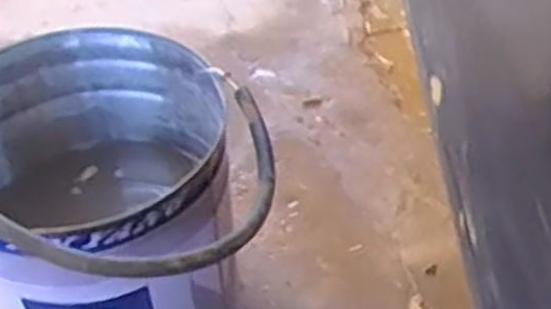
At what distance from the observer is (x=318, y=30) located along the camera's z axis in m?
1.546

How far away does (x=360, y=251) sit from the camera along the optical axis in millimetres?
1108

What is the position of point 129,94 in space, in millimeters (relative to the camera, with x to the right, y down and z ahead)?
(-155, -64, 899)

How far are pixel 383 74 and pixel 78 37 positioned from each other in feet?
2.317

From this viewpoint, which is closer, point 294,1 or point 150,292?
point 150,292

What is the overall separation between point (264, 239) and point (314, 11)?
0.617 metres

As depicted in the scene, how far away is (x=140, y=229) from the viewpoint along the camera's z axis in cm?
68.7

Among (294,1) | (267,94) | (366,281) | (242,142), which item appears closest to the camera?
(366,281)

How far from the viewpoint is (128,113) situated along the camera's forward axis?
0.910 metres

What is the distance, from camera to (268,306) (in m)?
1.024

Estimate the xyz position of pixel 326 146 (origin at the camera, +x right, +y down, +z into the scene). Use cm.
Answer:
(7.9, -1.2, 127.1)

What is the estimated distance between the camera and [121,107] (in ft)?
2.970

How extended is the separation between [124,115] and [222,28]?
2.045 ft

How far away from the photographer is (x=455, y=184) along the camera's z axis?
51.2cm

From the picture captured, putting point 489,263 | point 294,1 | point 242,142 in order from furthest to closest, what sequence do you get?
point 294,1 → point 242,142 → point 489,263

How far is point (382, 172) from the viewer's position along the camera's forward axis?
4.058 feet

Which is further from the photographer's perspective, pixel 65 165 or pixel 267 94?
pixel 267 94

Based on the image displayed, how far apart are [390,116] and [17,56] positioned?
0.654m

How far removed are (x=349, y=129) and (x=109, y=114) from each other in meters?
0.491

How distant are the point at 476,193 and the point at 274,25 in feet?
3.586

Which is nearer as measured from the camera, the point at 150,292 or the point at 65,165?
the point at 150,292

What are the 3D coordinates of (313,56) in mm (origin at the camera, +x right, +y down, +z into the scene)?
(69, -176, 1469)

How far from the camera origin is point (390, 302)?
103.0cm
